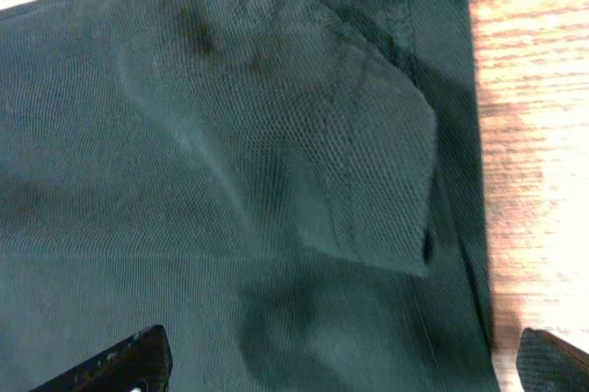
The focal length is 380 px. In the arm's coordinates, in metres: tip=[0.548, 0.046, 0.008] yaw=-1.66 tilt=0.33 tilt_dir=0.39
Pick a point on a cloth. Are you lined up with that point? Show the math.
Cloth: pixel (233, 191)
Spot straight below the gripper: (358, 324)
Gap right in the picture ≈ -0.036 m
Gap up in the picture ≈ 0.038 m
Picture right, in the arm's axes = (cos(yaw), sin(yaw)) = (cos(-1.66), sin(-1.66)) = (-0.089, -0.996)
Picture up, in the arm's axes = (-sin(yaw), cos(yaw)) = (0.996, -0.089)
Move = gap right * picture right + gap up * picture up = -0.036 * (-0.089, -0.996) + 0.038 * (0.996, -0.089) = (0.041, 0.032) m
Target = tip + move = (0.548, 0.046) + (0.041, 0.032) = (0.589, 0.078) m
Distance to move = sqrt(0.041^2 + 0.032^2) = 0.052 m
Lined up (within 0.02 m)? 0.052 >= 0.02, so no
